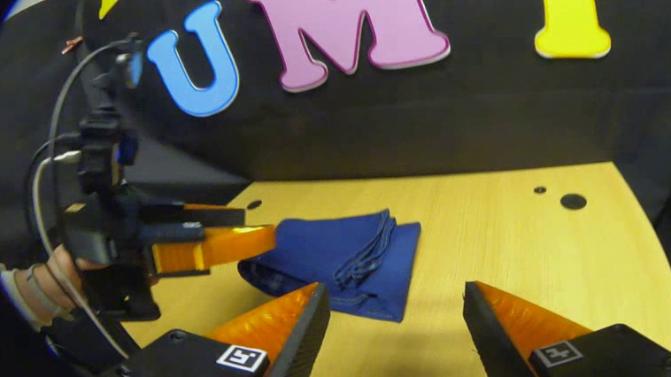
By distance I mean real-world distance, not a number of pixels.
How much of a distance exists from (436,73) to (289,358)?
52.7 cm

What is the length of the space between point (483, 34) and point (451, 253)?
445 mm

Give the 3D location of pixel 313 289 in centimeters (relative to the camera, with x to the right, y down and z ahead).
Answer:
(-1.4, 6.6, 15.5)

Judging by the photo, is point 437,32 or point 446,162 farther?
point 446,162

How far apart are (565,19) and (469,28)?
0.19 m

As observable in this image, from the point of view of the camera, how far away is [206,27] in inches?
21.53

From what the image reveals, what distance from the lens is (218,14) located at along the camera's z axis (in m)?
0.51

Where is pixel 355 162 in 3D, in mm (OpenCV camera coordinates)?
(49, -74, 705)

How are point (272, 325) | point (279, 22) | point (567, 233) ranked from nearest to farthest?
point (272, 325) → point (567, 233) → point (279, 22)

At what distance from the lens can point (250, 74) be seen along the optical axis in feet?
2.00

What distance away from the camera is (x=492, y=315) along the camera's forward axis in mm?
103

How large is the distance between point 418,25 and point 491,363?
527mm

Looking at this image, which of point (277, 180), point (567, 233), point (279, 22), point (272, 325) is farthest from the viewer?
point (277, 180)

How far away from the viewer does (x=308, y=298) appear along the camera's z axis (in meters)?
0.14

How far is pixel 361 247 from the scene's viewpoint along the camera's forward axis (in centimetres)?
49.7

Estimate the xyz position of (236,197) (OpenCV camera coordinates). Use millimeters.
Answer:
(-354, 42, 972)

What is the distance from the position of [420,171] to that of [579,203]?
37.7 centimetres

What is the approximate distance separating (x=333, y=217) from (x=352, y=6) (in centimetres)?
51.4

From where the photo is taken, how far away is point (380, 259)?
1.526ft

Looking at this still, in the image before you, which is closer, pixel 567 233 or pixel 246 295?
pixel 567 233

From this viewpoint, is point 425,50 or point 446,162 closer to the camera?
point 425,50

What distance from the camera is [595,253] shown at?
0.30 m

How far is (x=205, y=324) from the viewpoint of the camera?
19.61 inches
